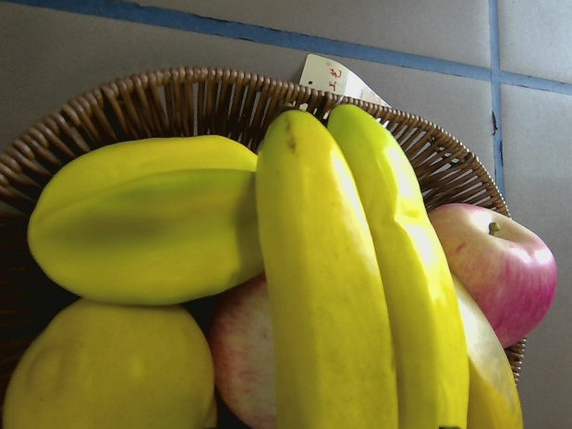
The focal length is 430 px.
How far back from the lens is the surface at <197, 363>? No need to be exact.
About 158 mm.

How far back from the lens is the surface at <523, 417>? No need to be exact.
About 338 mm.

How far back from the lens is the surface at <533, 178>? No need to be exact.
About 352 mm.

How far back from the lens is the surface at <49, 234>? No need to be exact.
About 148 mm.

How far back from the lens is the surface at <344, 185>? No need to be exact.
About 142 mm.

How far back from the lens is the surface at <254, 343>? No need to be exact.
About 166 mm.

